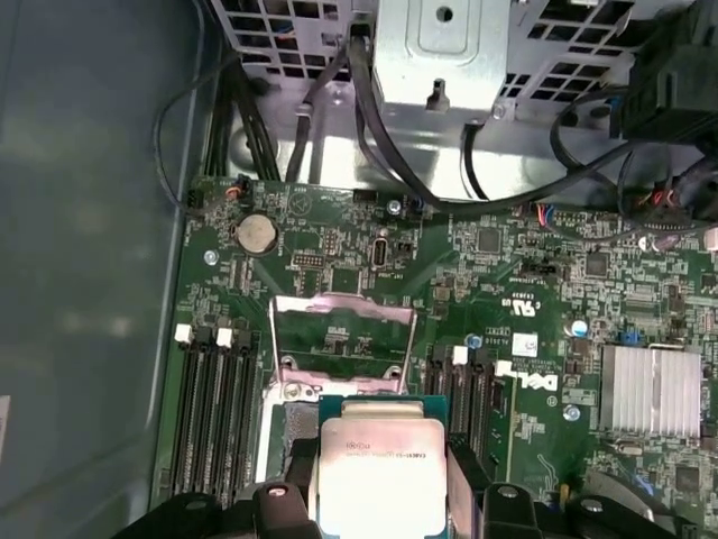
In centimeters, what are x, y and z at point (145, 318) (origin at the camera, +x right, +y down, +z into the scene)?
(-10.0, 2.1, 21.0)

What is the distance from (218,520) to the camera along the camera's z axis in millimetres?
101

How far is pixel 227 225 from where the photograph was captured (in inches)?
9.40

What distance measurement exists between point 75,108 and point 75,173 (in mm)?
21

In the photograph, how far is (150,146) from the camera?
19.9 centimetres

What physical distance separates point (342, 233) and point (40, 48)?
145 mm

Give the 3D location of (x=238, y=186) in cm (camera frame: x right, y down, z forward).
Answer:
(-5.9, -4.3, 22.0)

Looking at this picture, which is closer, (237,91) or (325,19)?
(325,19)

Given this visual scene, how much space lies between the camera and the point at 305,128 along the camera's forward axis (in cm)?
25.8

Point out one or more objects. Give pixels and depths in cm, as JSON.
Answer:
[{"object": "cpu cover", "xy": [342, 330], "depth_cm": 23.3}]

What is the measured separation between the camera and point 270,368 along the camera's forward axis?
23.0 centimetres

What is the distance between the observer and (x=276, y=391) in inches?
8.92

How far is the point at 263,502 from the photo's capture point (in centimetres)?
10.0

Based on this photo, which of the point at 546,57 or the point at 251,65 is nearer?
the point at 546,57

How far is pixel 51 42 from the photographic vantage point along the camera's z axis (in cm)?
13.2

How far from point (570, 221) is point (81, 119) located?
22.7 cm

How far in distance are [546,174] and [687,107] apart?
0.293 ft
